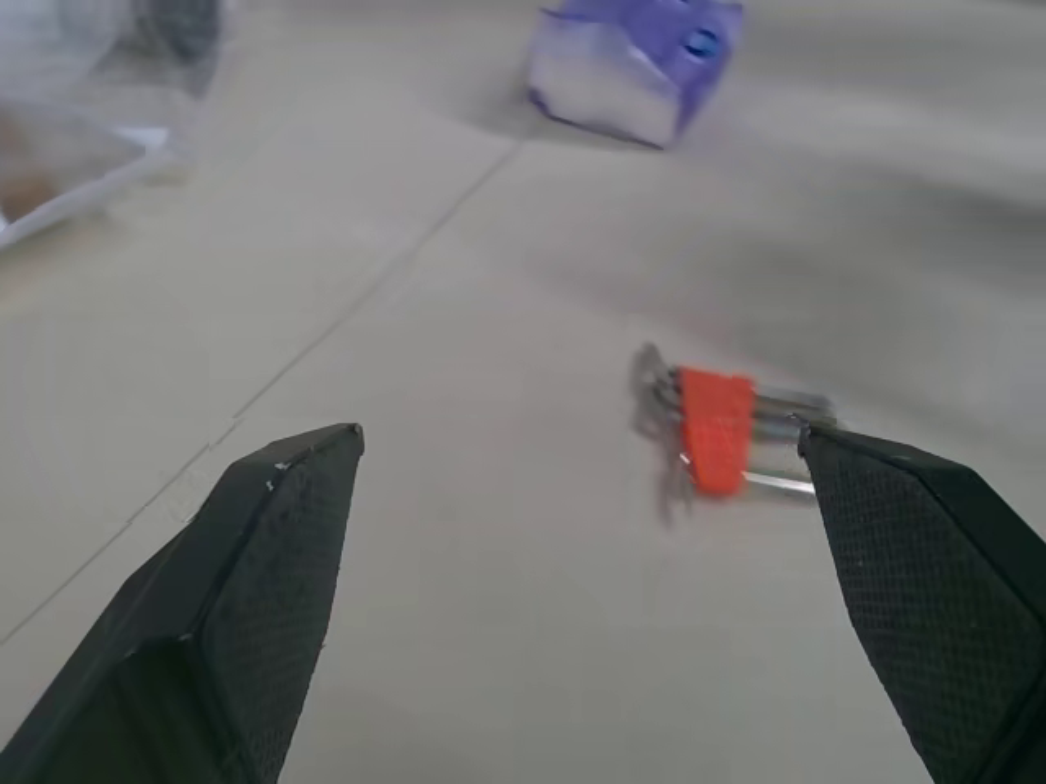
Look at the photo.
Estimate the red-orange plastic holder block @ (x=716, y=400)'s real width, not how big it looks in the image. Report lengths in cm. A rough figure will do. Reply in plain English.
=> The red-orange plastic holder block @ (x=716, y=400): about 2 centimetres.
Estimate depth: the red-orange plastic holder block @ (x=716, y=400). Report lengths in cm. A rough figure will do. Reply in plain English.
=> Somewhere near 23 centimetres.
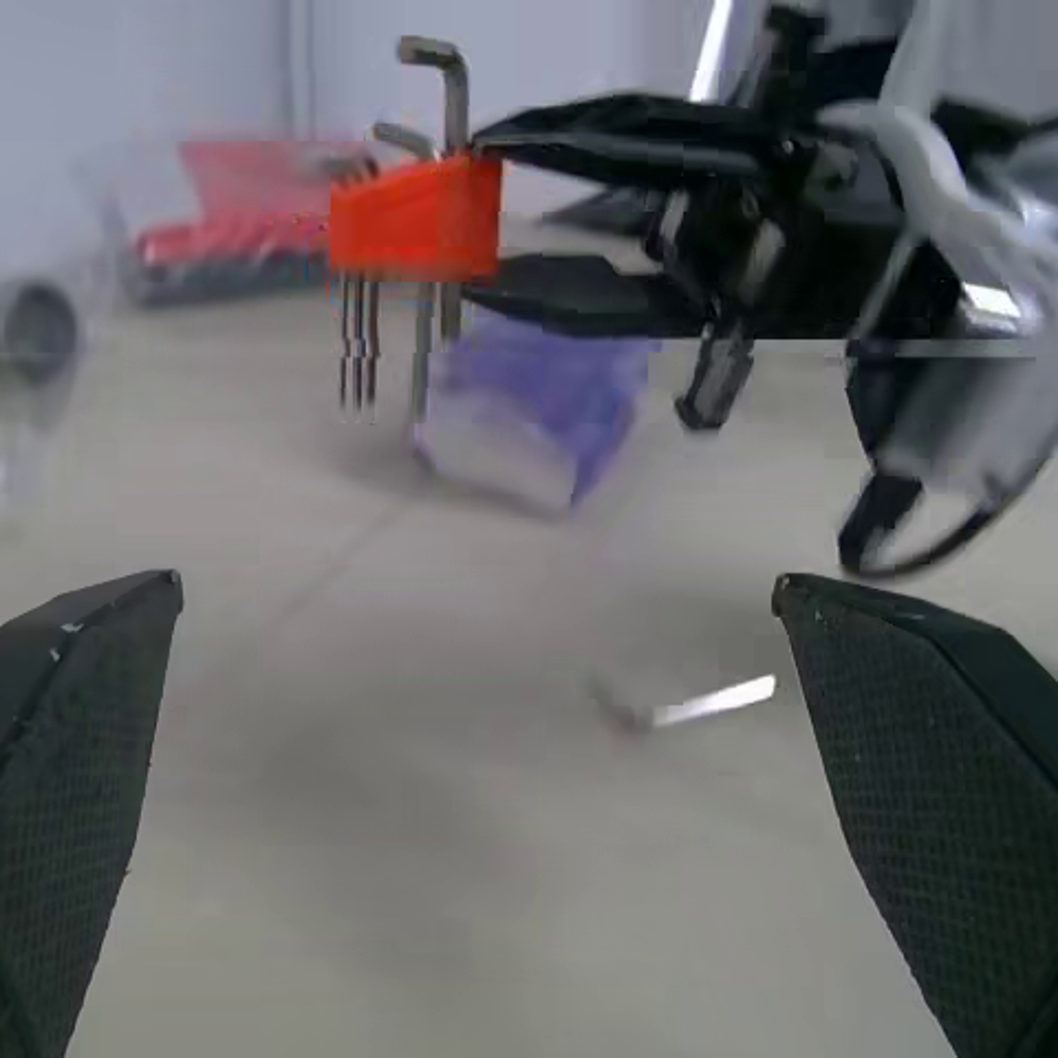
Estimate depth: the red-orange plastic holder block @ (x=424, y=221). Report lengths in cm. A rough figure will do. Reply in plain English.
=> Somewhere near 21 centimetres.
